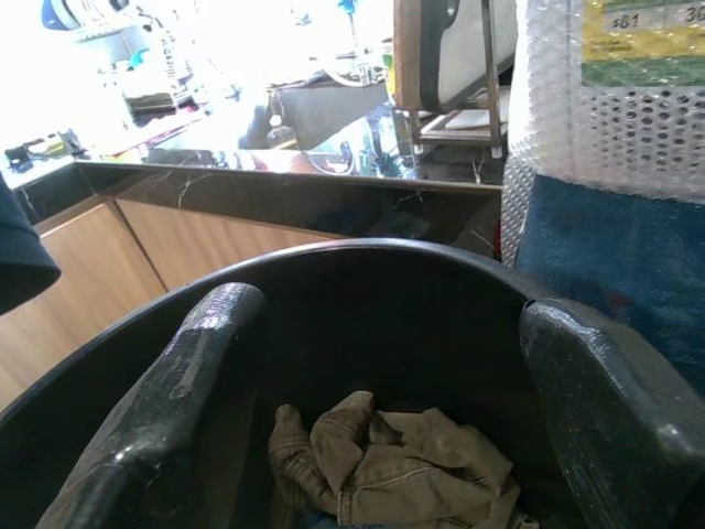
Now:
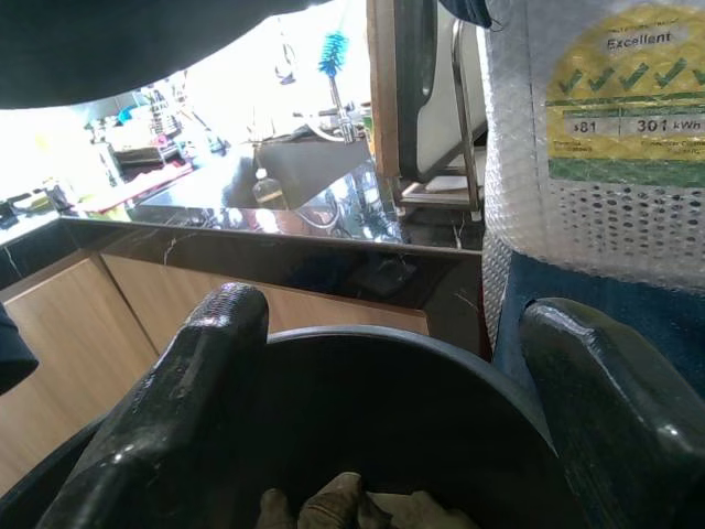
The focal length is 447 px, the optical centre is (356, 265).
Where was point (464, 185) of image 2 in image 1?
[486, 122]
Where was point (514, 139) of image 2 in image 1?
[546, 42]
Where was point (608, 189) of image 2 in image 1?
[645, 93]
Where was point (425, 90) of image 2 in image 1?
[450, 10]
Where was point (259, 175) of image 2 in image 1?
[273, 123]
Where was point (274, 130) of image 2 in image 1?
[290, 77]
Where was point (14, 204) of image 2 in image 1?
[30, 149]
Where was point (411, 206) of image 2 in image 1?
[430, 143]
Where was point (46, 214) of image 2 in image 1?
[61, 158]
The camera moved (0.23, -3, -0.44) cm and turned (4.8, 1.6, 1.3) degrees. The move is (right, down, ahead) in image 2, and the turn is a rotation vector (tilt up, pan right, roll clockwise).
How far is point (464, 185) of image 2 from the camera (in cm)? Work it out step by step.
Same point in image 1: (486, 122)
Lens distortion: small
Corrected for the turn = (486, 122) rotated by (-4.8, -1.6, -1.3) degrees = (467, 161)
Disparity in y = 161 - 185 = -24 px
Pixels from centre = 161 - 265 = -104 px
Depth = (focal length * move down - pixels from centre * move ahead) / disparity = (447 * (-3) - (-104) * (-0.44)) / (-24) = (-1341 - 45.76) / (-24) = -1386.76 / (-24) = 57.8 cm
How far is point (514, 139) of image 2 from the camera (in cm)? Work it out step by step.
Same point in image 1: (546, 42)
Lens distortion: small
Corrected for the turn = (546, 42) rotated by (-4.8, -1.6, -1.3) degrees = (520, 85)
Disparity in y = 85 - 139 = -54 px
Pixels from centre = 85 - 265 = -180 px
Depth = (focal length * move down - pixels from centre * move ahead) / disparity = (447 * (-3) - (-180) * (-0.44)) / (-54) = (-1341 - 79.2) / (-54) = -1420.2 / (-54) = 26.3 cm
